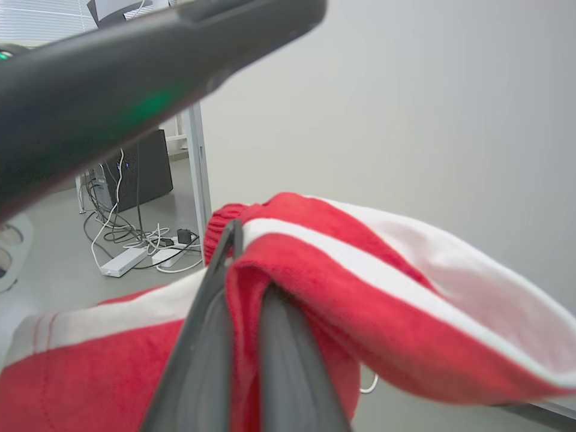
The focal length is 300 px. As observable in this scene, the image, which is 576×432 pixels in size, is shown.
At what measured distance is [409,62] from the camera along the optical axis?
0.508 m

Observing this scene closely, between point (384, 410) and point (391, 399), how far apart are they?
0.108 ft

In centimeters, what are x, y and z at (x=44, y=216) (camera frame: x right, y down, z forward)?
(-160.0, 0.3, 171.1)

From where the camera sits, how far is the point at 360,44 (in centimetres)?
53.2

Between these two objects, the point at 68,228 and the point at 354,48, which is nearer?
the point at 354,48

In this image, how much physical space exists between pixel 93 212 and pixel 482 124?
6.630ft

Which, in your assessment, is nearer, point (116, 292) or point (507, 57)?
point (507, 57)

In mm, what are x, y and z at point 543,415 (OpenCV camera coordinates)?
(530, 414, 641)

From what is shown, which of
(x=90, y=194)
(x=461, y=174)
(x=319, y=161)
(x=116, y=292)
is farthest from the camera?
(x=90, y=194)

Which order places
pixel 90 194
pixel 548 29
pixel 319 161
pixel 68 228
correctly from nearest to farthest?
pixel 548 29 → pixel 319 161 → pixel 68 228 → pixel 90 194

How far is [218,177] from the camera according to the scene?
803mm

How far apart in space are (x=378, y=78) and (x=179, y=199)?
179.8 cm

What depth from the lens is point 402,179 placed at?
0.576m

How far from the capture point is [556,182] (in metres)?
0.473

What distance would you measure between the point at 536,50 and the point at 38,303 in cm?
144.4

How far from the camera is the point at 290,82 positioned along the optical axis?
2.021 feet

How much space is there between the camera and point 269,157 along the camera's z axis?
701mm

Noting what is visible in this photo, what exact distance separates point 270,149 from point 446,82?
35.9 centimetres

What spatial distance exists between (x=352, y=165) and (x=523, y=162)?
0.266 meters

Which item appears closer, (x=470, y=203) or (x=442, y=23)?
(x=442, y=23)

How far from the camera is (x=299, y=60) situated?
23.28 inches

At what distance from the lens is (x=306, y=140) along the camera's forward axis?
2.103ft

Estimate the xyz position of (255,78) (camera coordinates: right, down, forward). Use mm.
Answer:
(-75, -307, 650)
